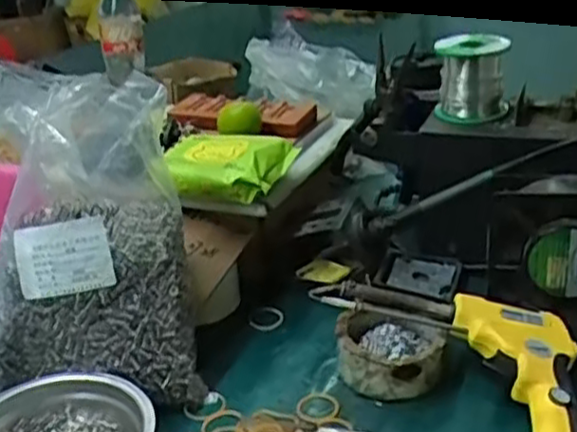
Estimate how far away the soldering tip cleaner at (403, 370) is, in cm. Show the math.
Endpoints: (336, 351), (444, 351)
Real size ~ 8.2 cm
Size in pixels = 444 - 336 = 108 px
Focal length ~ 720 px
Distance from the camera = focal length * real size / size in pixels = 720 * 8.2 / 108 = 54.7 cm
